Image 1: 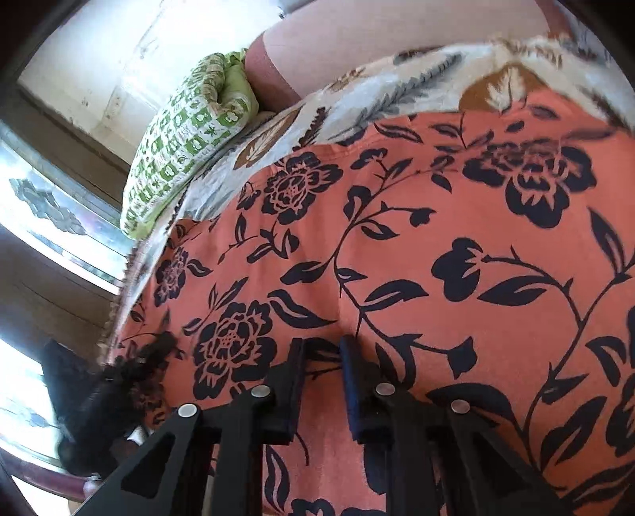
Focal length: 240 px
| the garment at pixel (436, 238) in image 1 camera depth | 109 millimetres |
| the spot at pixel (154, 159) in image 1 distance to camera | 415 millimetres |
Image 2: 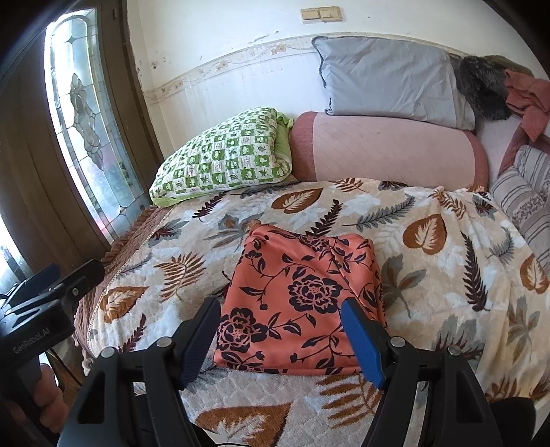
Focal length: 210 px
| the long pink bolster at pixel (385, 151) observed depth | 591 millimetres |
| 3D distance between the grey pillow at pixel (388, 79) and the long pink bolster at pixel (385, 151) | 307 millimetres |
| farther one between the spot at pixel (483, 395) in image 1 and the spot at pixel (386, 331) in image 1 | The spot at pixel (386, 331) in image 1 |
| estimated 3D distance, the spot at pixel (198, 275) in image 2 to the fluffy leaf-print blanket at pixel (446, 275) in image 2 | 505 millimetres |
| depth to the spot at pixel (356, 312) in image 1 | 115 millimetres |
